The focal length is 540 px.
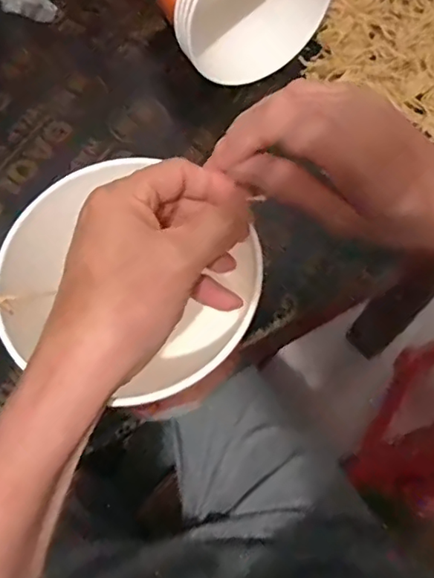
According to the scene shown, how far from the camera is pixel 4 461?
0.243 meters

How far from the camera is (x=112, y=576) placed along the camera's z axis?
603mm

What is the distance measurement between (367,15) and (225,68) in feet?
0.635

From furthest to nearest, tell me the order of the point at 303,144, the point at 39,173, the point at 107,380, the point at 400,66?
the point at 400,66, the point at 39,173, the point at 303,144, the point at 107,380

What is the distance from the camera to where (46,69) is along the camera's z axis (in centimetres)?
58.0

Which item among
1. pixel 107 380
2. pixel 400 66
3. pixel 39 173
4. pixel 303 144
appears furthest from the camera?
pixel 400 66

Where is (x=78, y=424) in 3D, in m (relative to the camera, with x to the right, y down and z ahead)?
(-0.063, 0.059, 0.250)

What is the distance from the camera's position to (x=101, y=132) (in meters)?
0.547

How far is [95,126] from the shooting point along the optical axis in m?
0.549

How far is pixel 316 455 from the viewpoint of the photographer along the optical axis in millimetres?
635

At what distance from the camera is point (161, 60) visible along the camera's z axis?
22.91 inches

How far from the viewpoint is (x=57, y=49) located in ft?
1.940

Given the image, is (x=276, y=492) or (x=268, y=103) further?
(x=276, y=492)

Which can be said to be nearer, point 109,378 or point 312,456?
point 109,378

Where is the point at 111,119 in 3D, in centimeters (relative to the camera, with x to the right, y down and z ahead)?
(-11.3, -18.1, 55.3)

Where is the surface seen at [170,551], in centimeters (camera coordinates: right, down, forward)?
(-5.2, 27.1, 61.2)

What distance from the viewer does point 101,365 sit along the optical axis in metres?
0.252

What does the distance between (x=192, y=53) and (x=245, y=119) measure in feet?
0.916

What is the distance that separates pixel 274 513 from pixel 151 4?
589 mm

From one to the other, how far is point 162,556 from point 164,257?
1.483 ft

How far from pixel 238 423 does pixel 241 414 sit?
1.1cm

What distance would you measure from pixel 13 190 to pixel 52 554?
1.274 feet

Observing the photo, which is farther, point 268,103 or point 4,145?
point 4,145
